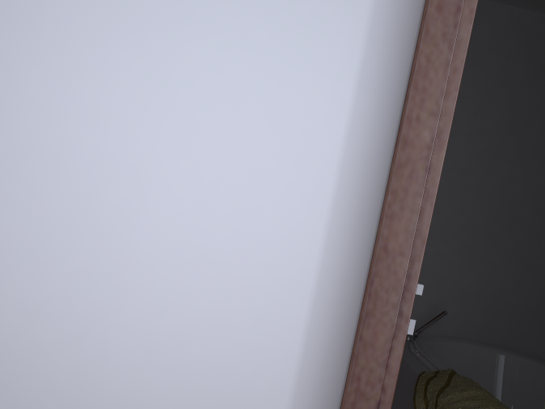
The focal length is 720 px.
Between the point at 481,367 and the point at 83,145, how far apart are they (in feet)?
10.6

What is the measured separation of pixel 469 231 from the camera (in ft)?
13.2

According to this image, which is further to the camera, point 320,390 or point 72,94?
point 320,390

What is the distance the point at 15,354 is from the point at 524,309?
3463mm

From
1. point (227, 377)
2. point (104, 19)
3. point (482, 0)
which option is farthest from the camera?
point (482, 0)

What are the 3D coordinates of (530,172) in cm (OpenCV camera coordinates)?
(143, -18, 403)

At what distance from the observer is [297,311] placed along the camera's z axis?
48.5 inches

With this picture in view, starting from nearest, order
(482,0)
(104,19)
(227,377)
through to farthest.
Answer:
(104,19) < (227,377) < (482,0)

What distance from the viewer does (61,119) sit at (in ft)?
3.81

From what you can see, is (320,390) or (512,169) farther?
(512,169)

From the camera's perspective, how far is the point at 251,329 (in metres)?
1.23

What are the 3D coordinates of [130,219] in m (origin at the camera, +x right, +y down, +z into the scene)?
(-0.24, 0.03, 1.19)

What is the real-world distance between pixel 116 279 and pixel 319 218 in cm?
36

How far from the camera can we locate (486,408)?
2709mm

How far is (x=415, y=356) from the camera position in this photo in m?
3.51

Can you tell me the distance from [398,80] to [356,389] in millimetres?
521

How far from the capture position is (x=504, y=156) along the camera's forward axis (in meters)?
4.01

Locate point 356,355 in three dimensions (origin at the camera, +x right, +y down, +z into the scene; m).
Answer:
(0.14, 0.25, 1.20)

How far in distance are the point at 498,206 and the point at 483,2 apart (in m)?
1.12

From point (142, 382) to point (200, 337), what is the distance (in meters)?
0.12

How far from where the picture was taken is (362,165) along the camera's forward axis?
122 centimetres

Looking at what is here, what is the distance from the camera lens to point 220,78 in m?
1.18

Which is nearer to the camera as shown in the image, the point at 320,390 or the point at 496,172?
the point at 320,390
